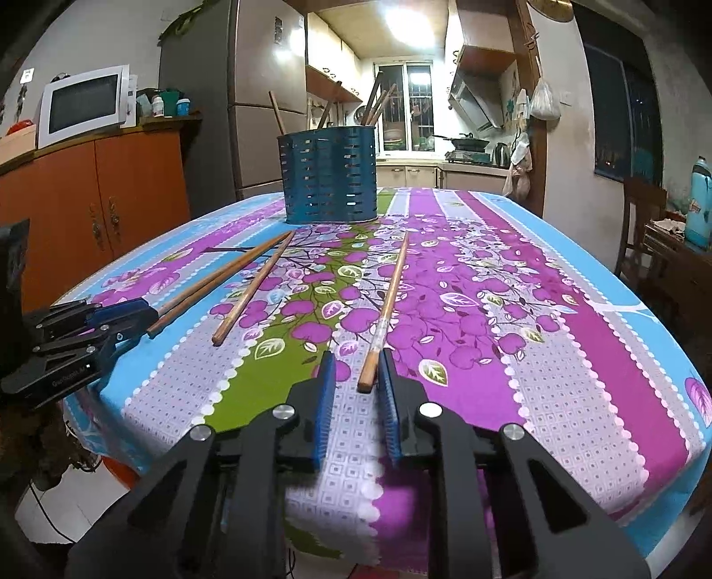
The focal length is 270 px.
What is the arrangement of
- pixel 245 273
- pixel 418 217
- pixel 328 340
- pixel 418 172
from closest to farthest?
1. pixel 328 340
2. pixel 245 273
3. pixel 418 217
4. pixel 418 172

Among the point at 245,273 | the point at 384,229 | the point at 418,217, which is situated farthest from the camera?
the point at 418,217

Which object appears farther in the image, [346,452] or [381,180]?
[381,180]

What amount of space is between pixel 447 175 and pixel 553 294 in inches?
63.02

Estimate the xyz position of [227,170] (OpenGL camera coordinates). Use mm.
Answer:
(-512, 490, -910)

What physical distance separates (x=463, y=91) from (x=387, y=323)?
2.68 meters

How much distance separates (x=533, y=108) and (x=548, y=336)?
4.941 ft

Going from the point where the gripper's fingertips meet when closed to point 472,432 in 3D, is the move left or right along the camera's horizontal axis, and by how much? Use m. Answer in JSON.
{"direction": "right", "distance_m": 0.033}

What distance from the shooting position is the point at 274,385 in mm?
123

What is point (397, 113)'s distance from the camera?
3064mm

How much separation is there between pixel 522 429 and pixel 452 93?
3.20 m

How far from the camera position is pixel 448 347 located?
0.464 ft

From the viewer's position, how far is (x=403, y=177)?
294.4cm

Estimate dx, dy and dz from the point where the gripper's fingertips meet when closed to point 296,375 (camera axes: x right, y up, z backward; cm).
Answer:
(-3.1, -0.3, 0.0)

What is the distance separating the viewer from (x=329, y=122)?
284.9cm

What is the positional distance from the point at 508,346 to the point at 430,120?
12.578ft

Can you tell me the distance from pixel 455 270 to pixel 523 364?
0.12 metres

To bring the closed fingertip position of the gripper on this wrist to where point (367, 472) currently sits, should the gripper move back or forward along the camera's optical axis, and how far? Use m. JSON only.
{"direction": "back", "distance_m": 0.046}

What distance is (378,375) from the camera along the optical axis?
0.376ft

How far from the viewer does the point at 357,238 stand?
0.32 meters

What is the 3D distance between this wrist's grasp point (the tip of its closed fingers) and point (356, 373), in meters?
0.002

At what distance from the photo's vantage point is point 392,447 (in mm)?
70

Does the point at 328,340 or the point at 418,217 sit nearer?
the point at 328,340

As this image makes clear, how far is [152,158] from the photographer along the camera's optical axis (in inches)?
27.88

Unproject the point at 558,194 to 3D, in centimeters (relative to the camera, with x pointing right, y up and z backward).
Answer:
(112.2, 55.6, -114.1)

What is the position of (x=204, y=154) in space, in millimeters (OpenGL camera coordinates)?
(-643, 588, -907)
